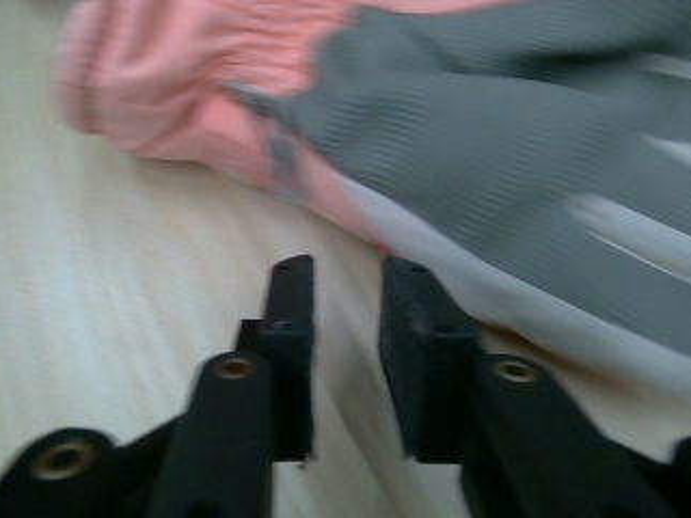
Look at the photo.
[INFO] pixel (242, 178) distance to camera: 14.1 centimeters.
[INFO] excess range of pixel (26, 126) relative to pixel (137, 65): 3.6 centimeters.
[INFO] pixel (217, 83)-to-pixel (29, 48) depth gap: 4.3 centimeters.
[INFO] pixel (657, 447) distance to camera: 9.8 centimeters.
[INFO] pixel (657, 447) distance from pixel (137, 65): 14.8 centimeters.
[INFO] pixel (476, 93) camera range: 11.5 centimeters.
